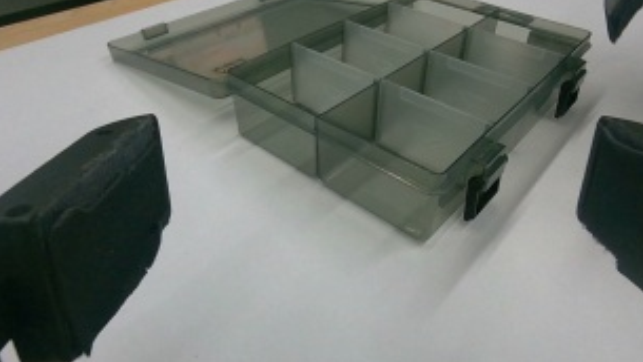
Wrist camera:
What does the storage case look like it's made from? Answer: It seems to be made of tinted, see-through plastic.
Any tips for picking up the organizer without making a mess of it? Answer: Close and latch it first.
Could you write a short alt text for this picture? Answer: An open, empty divided organizer sits on a white surface between dark gripper fingers.
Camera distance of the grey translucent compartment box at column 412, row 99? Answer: I'd say 22.6 cm.
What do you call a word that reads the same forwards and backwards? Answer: A palindrome
